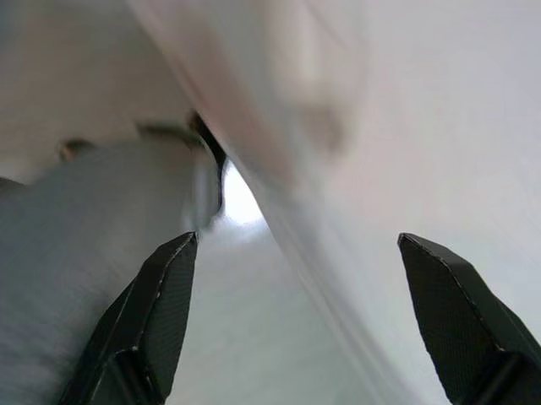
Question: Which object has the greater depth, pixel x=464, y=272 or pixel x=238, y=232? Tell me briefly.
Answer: Pixel x=238, y=232, by depth.

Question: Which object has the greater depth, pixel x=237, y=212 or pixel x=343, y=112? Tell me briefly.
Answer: Pixel x=237, y=212, by depth.

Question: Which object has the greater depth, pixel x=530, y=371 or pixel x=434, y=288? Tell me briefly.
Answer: Pixel x=434, y=288, by depth.

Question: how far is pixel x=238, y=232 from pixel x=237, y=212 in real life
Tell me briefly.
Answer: 4.2 cm

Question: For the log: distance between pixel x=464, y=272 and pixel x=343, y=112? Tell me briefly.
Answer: Just about 8.8 cm.

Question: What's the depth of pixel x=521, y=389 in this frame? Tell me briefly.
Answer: Roughly 6.6 cm.

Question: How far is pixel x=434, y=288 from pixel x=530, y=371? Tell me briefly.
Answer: approx 2.8 cm

